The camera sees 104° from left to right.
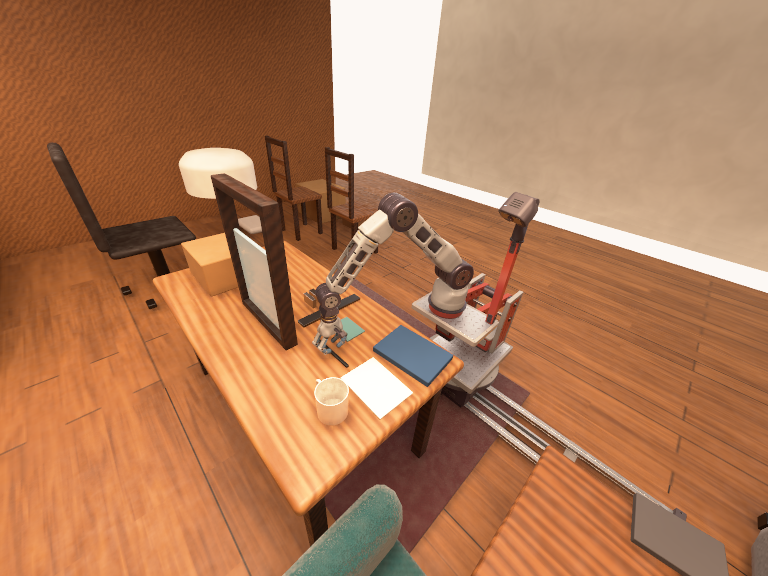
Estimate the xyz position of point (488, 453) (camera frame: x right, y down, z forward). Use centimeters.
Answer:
(57.0, 90.3, 165.3)

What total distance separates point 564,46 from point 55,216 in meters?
6.629

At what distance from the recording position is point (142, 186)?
3.473m

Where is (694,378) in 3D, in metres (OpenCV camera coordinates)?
(2.250, 0.656, 2.196)

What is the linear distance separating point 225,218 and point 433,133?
6106 millimetres

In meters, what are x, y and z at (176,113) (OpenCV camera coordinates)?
(-2.329, -1.959, 3.402)

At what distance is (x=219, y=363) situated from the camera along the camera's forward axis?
115.1cm

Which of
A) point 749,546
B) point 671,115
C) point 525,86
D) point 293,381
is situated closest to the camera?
point 293,381

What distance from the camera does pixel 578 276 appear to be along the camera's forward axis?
10.979 ft

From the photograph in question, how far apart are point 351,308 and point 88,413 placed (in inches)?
64.63

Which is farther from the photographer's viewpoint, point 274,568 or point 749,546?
point 749,546

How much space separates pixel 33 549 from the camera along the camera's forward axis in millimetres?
1221

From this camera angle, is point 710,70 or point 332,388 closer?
point 332,388

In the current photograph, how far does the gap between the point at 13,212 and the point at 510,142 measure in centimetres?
647.7

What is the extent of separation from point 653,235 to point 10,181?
24.549 ft

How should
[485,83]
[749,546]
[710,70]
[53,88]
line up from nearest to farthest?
[749,546] < [53,88] < [710,70] < [485,83]

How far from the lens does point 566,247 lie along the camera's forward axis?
397.0 cm

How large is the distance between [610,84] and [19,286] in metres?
6.972

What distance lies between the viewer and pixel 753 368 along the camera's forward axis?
2.317 m

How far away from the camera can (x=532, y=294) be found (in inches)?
117.77

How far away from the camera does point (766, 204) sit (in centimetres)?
353.2

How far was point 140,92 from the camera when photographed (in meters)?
3.130

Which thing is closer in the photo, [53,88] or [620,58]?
[53,88]
